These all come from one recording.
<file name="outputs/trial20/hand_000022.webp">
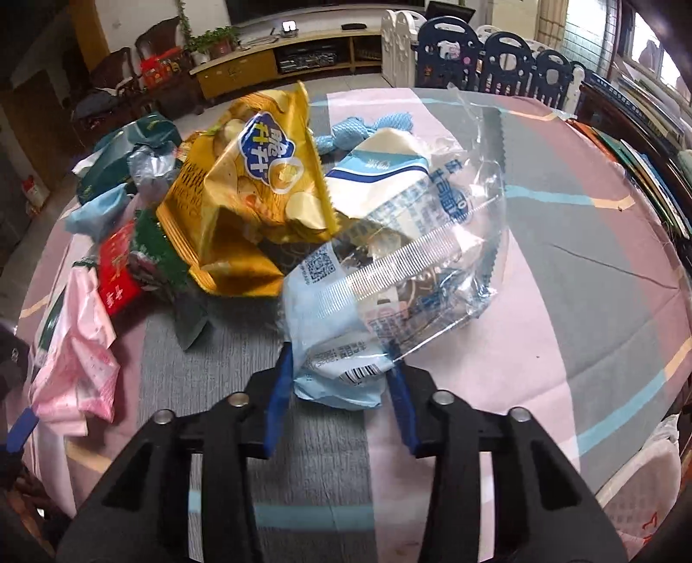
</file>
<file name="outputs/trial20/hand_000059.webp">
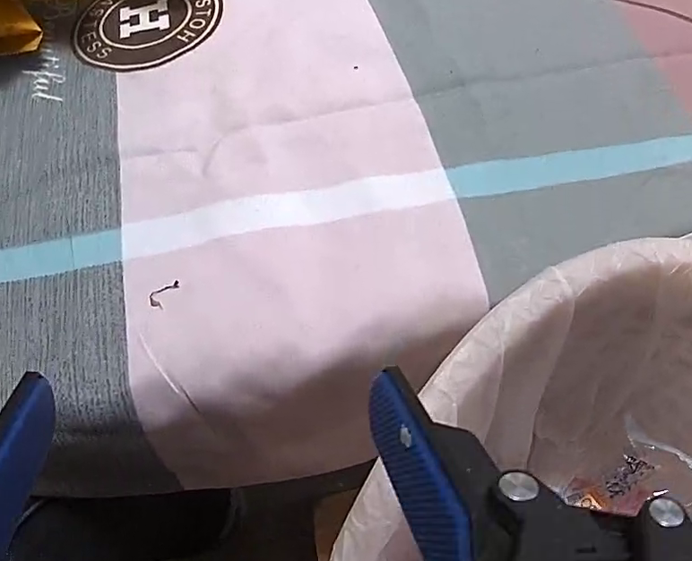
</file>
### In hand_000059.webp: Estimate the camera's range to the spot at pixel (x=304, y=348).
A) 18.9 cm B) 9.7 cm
A) 18.9 cm

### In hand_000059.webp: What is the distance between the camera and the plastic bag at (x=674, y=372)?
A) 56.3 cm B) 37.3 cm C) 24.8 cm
C) 24.8 cm

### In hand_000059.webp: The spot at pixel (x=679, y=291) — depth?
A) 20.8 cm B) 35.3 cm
A) 20.8 cm

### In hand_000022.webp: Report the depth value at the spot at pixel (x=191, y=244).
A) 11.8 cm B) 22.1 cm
A) 11.8 cm

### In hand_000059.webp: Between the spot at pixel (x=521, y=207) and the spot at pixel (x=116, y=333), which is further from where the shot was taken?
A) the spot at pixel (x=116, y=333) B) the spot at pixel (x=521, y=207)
B) the spot at pixel (x=521, y=207)

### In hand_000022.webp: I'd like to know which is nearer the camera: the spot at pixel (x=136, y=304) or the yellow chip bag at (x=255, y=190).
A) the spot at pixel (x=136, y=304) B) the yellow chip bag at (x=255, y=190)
B) the yellow chip bag at (x=255, y=190)

